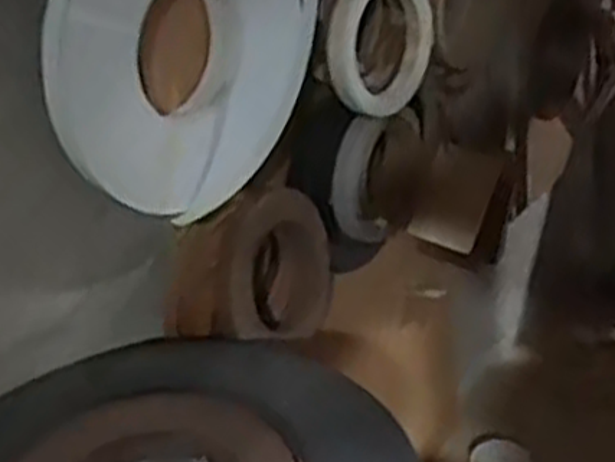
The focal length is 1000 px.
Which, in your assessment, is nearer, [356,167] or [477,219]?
[356,167]

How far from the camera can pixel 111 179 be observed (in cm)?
100.3

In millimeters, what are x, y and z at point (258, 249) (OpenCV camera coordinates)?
(-58, 22, 1192)

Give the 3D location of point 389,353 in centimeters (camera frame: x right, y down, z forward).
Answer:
(13.7, 20.3, 166.9)

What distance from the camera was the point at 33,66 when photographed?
35.71 inches

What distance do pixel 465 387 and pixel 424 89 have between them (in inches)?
27.14

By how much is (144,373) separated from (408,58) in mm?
534

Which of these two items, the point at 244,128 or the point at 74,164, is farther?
the point at 244,128

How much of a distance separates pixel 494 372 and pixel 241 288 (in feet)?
2.941

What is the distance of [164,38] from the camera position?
105.5cm

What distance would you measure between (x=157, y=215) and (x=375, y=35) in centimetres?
39.1

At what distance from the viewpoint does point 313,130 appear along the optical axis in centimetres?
125.1

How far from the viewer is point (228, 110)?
1.086 m

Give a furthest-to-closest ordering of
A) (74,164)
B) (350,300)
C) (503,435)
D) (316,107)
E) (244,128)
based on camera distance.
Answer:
(503,435) → (350,300) → (316,107) → (244,128) → (74,164)

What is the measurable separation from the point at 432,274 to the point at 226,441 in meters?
0.798

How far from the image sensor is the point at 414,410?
1804mm

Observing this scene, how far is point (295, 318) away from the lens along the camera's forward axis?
4.227 ft

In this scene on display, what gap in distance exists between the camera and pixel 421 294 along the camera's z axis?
167.6cm

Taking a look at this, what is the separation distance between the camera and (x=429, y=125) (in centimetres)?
146.8

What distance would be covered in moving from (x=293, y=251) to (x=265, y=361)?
240 millimetres

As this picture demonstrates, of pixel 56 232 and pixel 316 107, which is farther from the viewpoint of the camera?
pixel 316 107

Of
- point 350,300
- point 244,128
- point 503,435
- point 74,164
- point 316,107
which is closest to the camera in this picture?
point 74,164

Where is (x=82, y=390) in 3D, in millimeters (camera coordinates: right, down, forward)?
(-227, 161, 1021)
